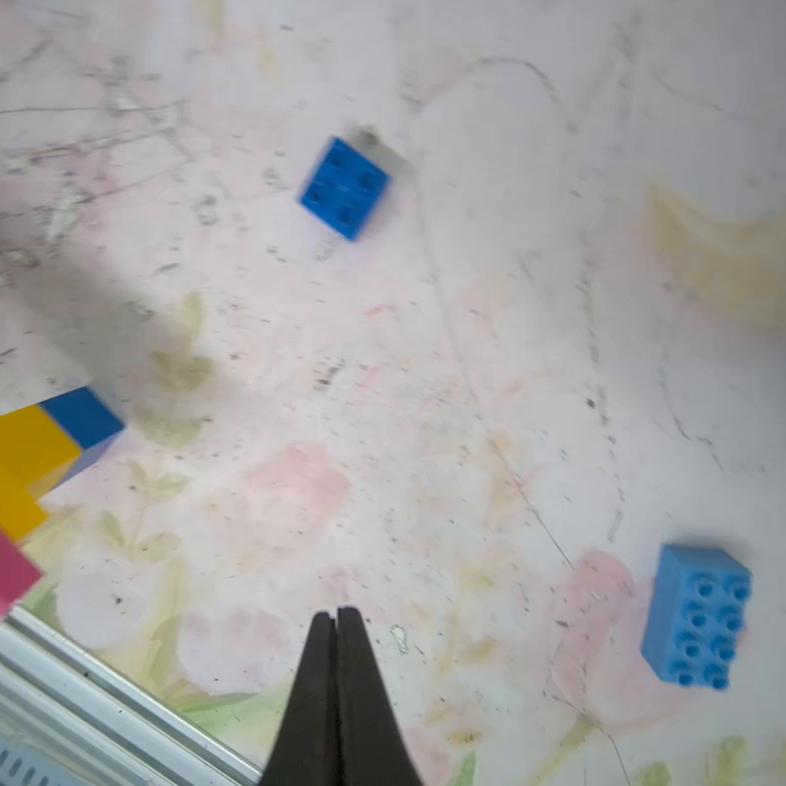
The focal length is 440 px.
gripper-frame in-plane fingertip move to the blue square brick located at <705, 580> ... right: 18.1 cm, down: 8.7 cm
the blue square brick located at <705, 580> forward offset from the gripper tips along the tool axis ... 9.1 cm
